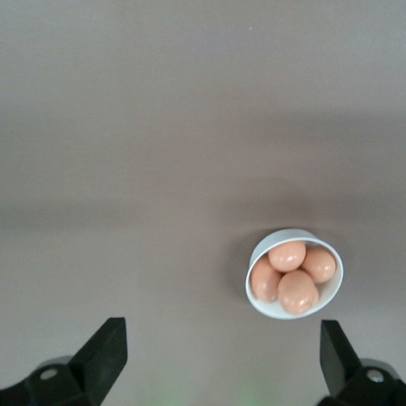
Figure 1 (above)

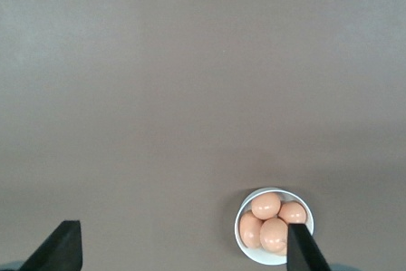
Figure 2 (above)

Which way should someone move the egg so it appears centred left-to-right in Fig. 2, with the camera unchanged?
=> left
